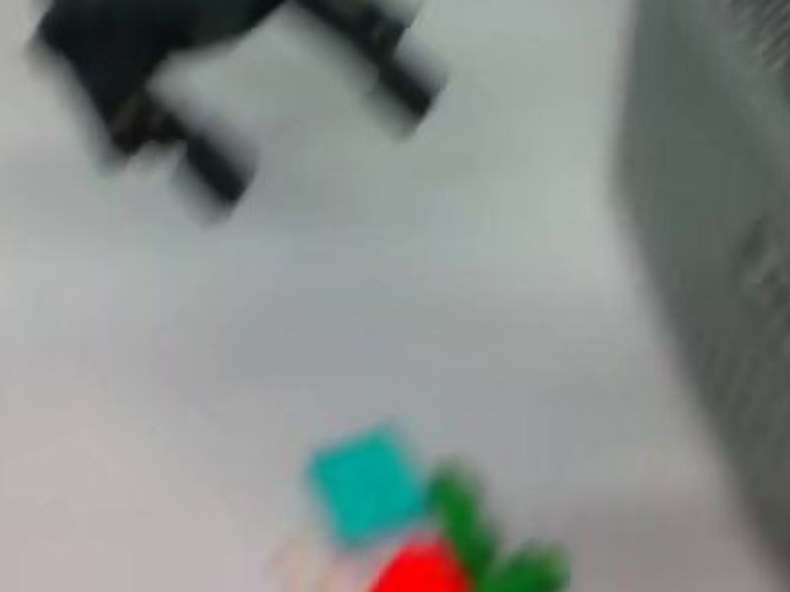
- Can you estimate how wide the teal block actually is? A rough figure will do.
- About 33 millimeters.
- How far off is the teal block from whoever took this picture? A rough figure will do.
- 386 millimeters, roughly.
